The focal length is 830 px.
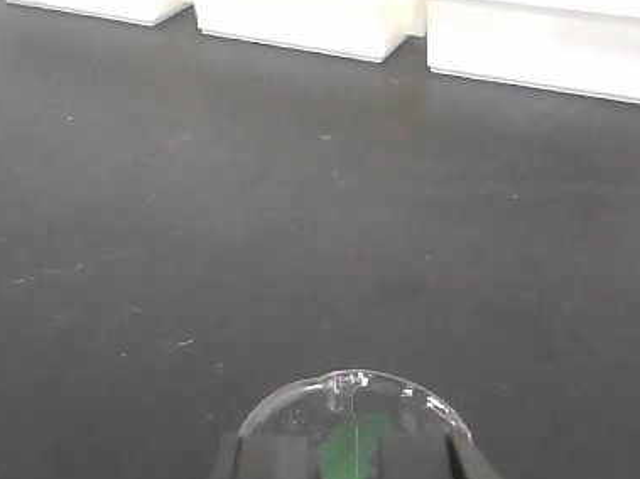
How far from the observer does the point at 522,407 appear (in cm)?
26.2

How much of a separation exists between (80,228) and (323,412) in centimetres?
20.3

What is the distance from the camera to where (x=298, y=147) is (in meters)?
0.413

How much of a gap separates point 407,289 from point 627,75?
0.663 ft

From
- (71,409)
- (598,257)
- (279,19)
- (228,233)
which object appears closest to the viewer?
(71,409)

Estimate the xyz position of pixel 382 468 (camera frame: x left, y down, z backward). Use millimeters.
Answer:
(-7, 28, -99)

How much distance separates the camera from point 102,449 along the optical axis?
253 millimetres

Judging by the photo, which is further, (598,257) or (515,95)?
(515,95)

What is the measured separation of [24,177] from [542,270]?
239mm

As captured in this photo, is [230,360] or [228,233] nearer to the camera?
[230,360]

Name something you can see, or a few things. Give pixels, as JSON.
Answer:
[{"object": "beaker", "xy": [352, 398]}]

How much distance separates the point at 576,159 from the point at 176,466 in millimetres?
246

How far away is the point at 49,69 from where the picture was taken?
50.0 cm

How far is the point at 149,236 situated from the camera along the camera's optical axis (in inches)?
13.76

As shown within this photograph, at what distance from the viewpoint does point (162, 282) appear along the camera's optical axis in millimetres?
322

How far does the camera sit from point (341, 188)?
37.9 centimetres

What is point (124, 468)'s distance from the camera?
0.246 meters

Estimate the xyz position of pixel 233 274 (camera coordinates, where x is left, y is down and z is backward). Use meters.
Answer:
(0.034, 0.014, -0.326)
